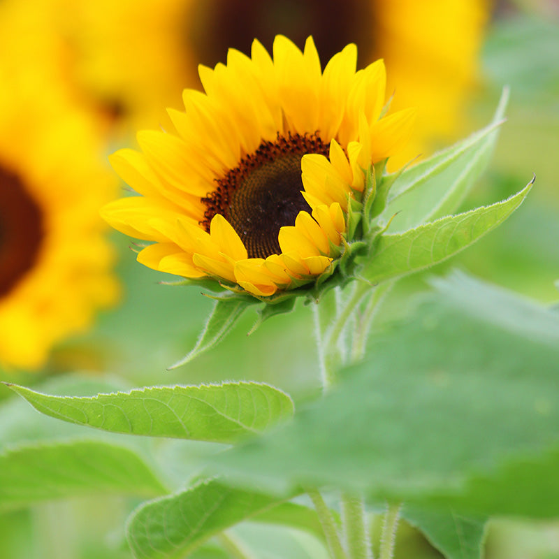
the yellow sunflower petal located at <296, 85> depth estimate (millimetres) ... 461
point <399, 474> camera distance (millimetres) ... 302
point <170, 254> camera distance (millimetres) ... 443
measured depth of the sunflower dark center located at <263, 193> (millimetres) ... 500
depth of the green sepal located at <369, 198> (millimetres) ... 432
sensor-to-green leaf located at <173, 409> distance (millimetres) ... 403
